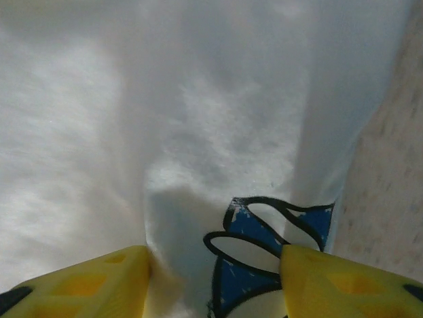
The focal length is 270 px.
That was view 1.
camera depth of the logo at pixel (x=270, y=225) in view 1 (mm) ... 96
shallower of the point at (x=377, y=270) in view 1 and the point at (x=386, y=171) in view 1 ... point at (x=377, y=270) in view 1
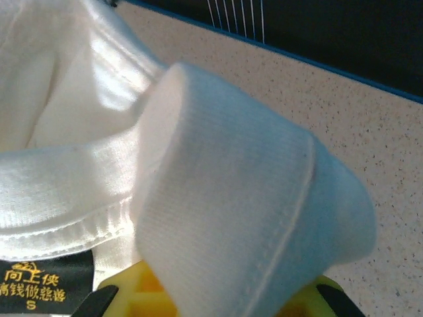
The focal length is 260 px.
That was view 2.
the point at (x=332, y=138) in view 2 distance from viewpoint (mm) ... 329
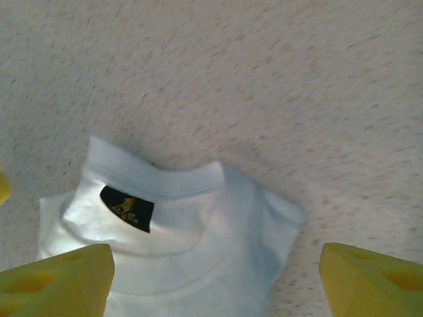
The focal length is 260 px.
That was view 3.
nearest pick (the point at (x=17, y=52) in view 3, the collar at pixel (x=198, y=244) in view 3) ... collar at pixel (x=198, y=244) in view 3
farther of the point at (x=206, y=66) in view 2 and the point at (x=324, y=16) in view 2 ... point at (x=206, y=66) in view 2
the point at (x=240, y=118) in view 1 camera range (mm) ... 95
